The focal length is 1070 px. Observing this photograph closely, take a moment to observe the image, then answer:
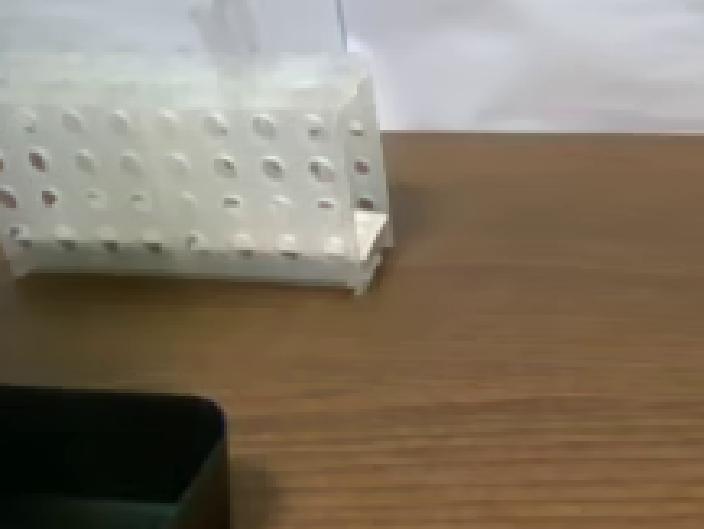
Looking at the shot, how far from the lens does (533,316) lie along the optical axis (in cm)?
45.8

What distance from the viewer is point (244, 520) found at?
0.37 meters

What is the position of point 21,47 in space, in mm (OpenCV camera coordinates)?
(-192, -129, 703)

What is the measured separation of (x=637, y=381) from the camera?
407mm

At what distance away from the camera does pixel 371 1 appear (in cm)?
62.0

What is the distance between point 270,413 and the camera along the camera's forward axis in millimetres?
422

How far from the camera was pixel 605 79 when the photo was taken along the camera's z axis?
60.1cm

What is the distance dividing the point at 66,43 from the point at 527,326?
37.1 centimetres

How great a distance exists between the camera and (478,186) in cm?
57.7

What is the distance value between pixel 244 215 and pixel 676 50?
0.26 m

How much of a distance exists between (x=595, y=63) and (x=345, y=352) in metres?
0.25

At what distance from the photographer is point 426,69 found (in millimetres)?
630

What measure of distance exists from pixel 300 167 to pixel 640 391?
17.5cm

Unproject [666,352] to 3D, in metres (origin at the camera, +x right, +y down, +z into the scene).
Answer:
(0.129, 0.036, 0.422)

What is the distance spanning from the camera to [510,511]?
0.35 metres

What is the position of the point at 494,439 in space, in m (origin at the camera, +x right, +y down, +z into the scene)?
(0.053, 0.065, 0.390)

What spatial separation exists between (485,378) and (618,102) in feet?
0.82
